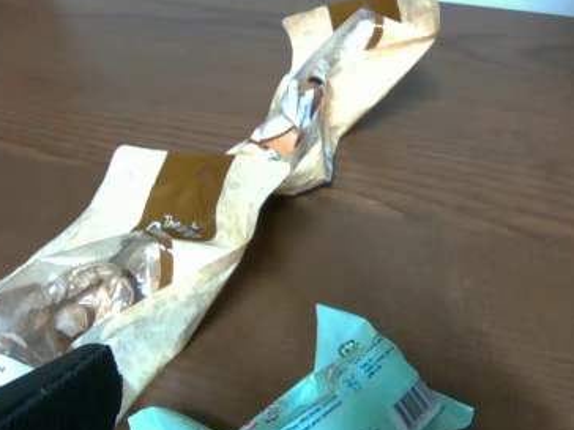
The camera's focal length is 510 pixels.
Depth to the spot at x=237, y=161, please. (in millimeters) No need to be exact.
267
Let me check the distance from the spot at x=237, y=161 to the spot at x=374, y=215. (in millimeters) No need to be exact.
102
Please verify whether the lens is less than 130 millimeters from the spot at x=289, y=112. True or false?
false
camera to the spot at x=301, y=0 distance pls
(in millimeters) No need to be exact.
569
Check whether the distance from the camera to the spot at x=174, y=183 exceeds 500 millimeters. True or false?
false
